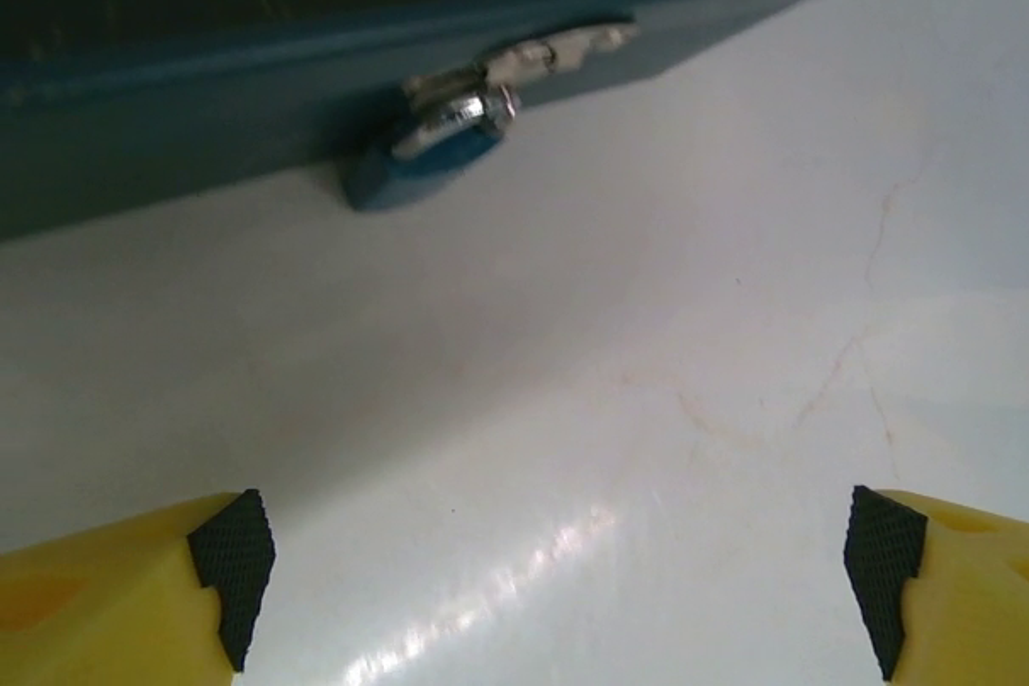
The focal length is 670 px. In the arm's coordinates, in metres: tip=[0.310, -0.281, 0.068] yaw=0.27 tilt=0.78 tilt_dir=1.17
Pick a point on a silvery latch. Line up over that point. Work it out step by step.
Silvery latch: pixel (510, 58)
Going straight down, the gripper lands at: (433, 471)
Error right in the picture ≈ -0.016 m (measured parallel to the ground, though from here the point appears right of the landing spot)
Error up in the picture ≈ 0.057 m
Picture right, in the arm's axes = (cos(yaw), sin(yaw)) = (cos(0.27), sin(0.27)) = (0.964, 0.267)
Picture up, in the arm's axes = (-sin(yaw), cos(yaw)) = (-0.267, 0.964)
Move = error right · picture right + error up · picture up = -0.016 · (0.964, 0.267) + 0.057 · (-0.267, 0.964) = (-0.031, 0.051) m
New position = tip + move = (0.310, -0.281) + (-0.031, 0.051) = (0.279, -0.230) m
Distance to move = √((-0.031)² + 0.051²) = 0.060 m
Already lined up (within 0.02 m)? 0.060 ≥ 0.02, so no
